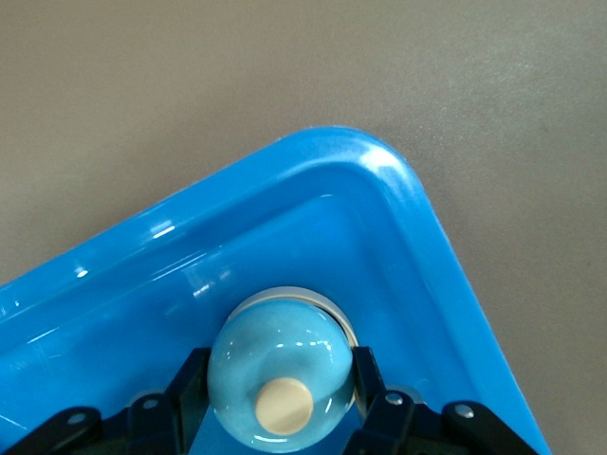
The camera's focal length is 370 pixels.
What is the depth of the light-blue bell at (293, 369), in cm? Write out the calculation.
Real size: about 5.2 cm
Opposite edges: (208, 369), (352, 369)
Apparent size = 352 - 208 = 144 px
Distance = focal length * real size / apparent size = 370 * 5.2 / 144 = 13.4 cm
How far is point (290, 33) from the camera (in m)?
0.163
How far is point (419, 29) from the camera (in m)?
0.158
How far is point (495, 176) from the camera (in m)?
0.158
